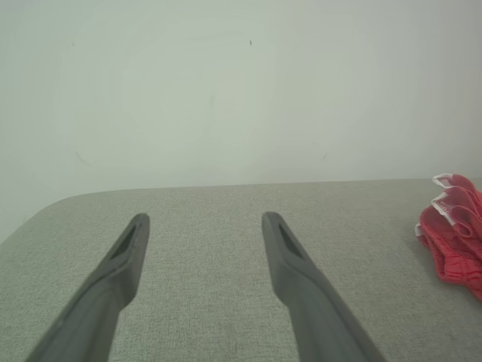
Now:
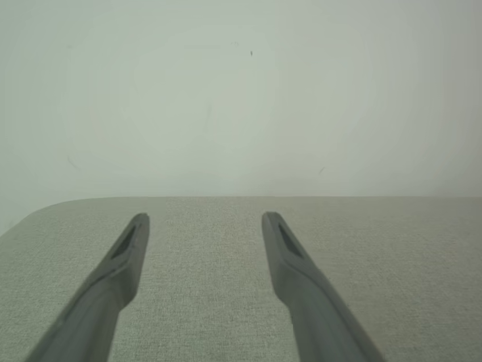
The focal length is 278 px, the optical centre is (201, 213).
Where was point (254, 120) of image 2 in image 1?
[256, 109]
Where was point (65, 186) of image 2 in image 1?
[74, 181]
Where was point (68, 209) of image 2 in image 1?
[78, 202]
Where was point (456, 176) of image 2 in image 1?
[460, 157]
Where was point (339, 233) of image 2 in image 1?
[340, 214]
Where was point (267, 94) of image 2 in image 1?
[268, 82]
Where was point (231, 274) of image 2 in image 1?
[237, 254]
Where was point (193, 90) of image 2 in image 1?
[195, 82]
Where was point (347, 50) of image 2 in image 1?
[345, 35]
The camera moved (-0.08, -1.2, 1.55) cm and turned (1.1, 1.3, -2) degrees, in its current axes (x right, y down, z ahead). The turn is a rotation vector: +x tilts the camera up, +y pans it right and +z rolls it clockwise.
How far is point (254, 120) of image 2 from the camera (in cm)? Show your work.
Match in image 1: (256, 109)
Lens distortion: small
Corrected for the turn = (256, 109) rotated by (-1.1, -1.3, 2) degrees = (253, 117)
Shift in y = 117 - 120 = -3 px, too small to triangulate
Depth by eye: about 61.6 cm
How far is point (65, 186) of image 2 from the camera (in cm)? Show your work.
Match in image 1: (74, 181)
Lens distortion: small
Corrected for the turn = (74, 181) rotated by (-1.1, -1.3, 2) degrees = (68, 182)
Shift in y = 182 - 186 = -4 px, too small to triangulate
Depth by eye: about 69.0 cm
